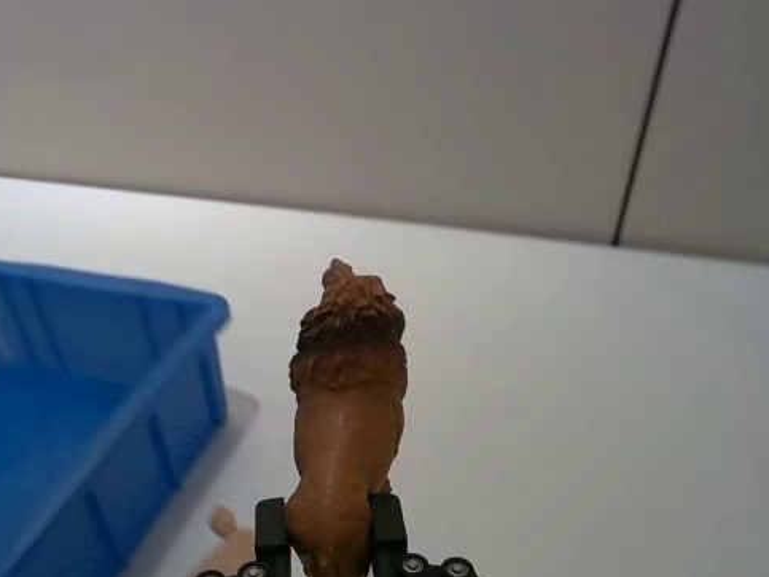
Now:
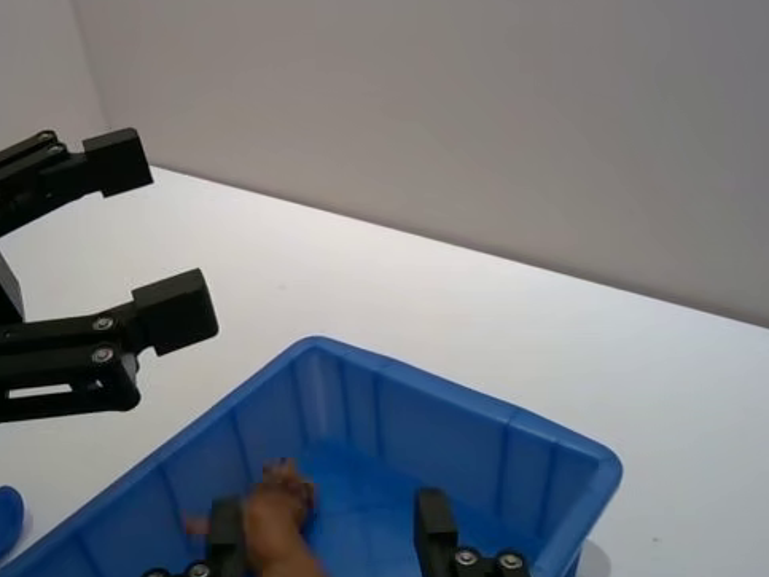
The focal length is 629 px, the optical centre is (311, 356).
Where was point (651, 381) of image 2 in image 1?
[306, 271]
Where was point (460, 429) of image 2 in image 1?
[110, 313]
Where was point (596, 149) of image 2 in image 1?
[239, 85]
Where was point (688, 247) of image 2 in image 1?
[329, 163]
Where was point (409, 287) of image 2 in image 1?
[104, 233]
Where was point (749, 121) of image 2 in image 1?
[339, 48]
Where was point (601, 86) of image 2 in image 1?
[228, 29]
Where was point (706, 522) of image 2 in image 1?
hidden
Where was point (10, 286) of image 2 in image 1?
out of view
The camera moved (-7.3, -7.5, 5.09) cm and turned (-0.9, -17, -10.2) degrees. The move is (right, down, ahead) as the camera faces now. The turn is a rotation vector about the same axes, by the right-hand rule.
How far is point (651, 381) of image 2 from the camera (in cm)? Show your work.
Same point in image 1: (306, 271)
Lens distortion: small
Corrected for the turn = (306, 271) rotated by (0.9, 17, 10.2) degrees = (514, 274)
Disparity in x = 514 - 651 = -137 px
Pixels from centre = 514 - 311 = 203 px
Depth = (focal length × move right - pixels from centre × move ahead) / disparity = (629 × (-7.3) - 203 × 5.09) / (-137) = (-4591.7 - 1033.27) / (-137) = -5624.97 / (-137) = 41.1 cm
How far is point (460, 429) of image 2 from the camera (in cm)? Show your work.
Same point in image 1: (110, 313)
Lens distortion: small
Corrected for the turn = (110, 313) rotated by (0.9, 17, 10.2) degrees = (313, 288)
Disparity in x = 313 - 460 = -147 px
Pixels from centre = 313 - 311 = 2 px
Depth = (focal length × move right - pixels from centre × move ahead) / disparity = (629 × (-7.3) - 2 × 5.09) / (-147) = (-4591.7 - 10.18) / (-147) = -4601.88 / (-147) = 31.3 cm
